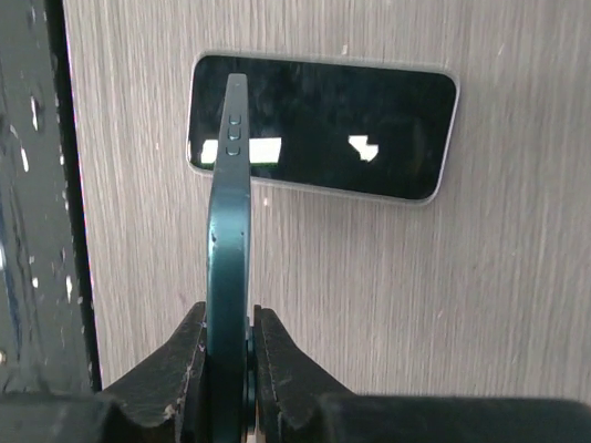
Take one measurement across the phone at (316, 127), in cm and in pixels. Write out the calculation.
Real span ≈ 14.6 cm
Opposite edges: (190, 117), (449, 138)
Span in pixels = √((449 - 190)² + (138 - 117)²) = 260 px
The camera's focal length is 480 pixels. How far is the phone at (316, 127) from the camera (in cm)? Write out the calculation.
Distance = focal length × real span / span in pixels = 480 × 14.6 / 260 = 27.0 cm
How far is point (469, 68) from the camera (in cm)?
24.8
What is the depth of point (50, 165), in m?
0.326
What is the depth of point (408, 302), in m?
0.287
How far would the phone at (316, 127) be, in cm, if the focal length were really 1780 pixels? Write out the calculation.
Distance = focal length × real span / span in pixels = 1780 × 14.6 / 260 = 100.0 cm
